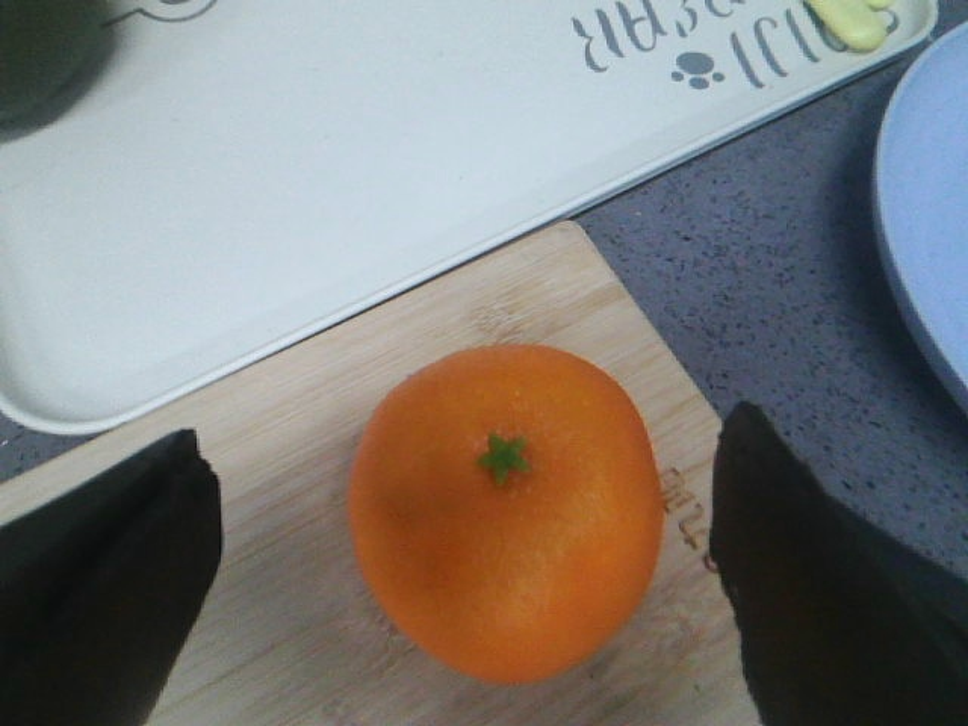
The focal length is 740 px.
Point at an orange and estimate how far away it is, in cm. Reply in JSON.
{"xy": [505, 502], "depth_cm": 15.1}
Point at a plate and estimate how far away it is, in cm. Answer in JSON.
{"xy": [923, 142], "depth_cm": 26.6}
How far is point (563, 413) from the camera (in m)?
0.161
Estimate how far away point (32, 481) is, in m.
0.204
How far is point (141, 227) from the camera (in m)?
0.253
